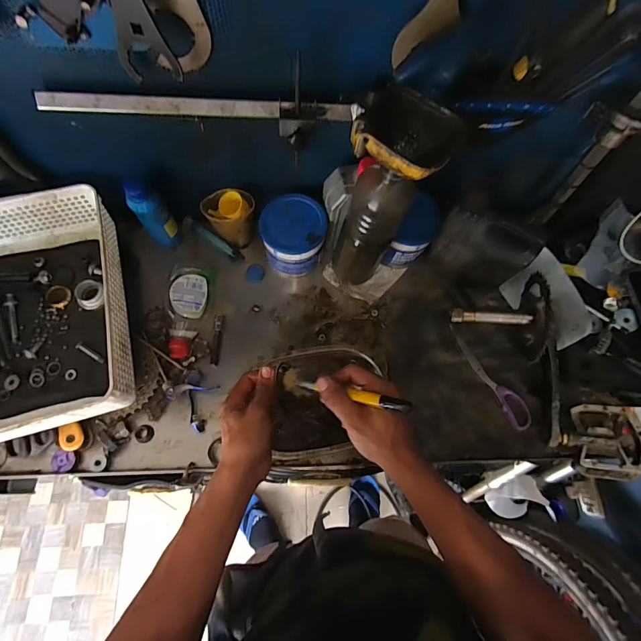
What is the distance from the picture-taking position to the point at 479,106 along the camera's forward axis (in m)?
0.43

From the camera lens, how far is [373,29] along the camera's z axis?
1.321 feet

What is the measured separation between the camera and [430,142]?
40.6 cm

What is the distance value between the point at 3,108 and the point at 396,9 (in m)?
0.47

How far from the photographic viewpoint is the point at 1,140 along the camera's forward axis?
486 mm

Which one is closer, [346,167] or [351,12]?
[351,12]

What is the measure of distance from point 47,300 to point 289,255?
14.49 inches

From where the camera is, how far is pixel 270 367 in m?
0.48

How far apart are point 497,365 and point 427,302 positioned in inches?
6.10

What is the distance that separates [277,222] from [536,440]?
0.52 meters

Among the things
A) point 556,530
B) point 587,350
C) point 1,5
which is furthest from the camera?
point 556,530

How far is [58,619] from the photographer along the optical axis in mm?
1157

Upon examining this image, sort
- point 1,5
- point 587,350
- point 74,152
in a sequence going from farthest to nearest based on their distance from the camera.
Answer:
point 587,350, point 74,152, point 1,5

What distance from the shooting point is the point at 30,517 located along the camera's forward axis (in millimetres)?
1240

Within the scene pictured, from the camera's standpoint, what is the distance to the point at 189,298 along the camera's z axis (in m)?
0.59

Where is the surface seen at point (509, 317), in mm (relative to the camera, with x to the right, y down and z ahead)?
(290, -5, 578)

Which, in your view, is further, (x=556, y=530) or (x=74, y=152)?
(x=556, y=530)

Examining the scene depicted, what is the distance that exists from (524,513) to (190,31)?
1.21 metres

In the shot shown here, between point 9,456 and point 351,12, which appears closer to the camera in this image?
point 351,12

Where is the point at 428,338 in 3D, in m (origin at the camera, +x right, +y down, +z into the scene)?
(0.177, 0.030, 0.619)

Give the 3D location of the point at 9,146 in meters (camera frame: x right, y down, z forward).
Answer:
(-0.408, -0.229, 0.495)

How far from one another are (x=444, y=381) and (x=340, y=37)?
0.48 metres

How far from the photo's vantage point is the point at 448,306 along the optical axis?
64.2 cm
